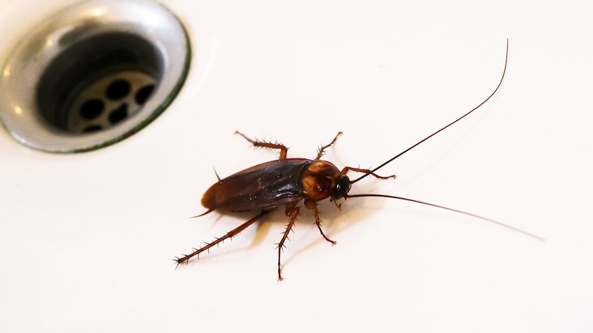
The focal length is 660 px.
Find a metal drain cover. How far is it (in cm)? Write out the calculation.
Position in the image: (92, 73)
Edge pixels: (0, 120), (183, 29)
Apparent size = sqrt((183 - 0)**2 + (120 - 29)**2) = 204 px
Physical size ~ 6.7 cm
Distance from the camera = focal length * physical size / apparent size = 660 * 6.7 / 204 = 21.7 cm
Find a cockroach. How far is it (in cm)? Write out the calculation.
Position in the image: (303, 188)
Edge pixels: (205, 205), (501, 84)
Apparent size = sqrt((501 - 205)**2 + (205 - 84)**2) = 320 px
Physical size ~ 8.2 cm
Distance from the camera = focal length * physical size / apparent size = 660 * 8.2 / 320 = 16.9 cm
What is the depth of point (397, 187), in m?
0.152
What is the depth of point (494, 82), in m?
0.150
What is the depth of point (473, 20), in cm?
16.0
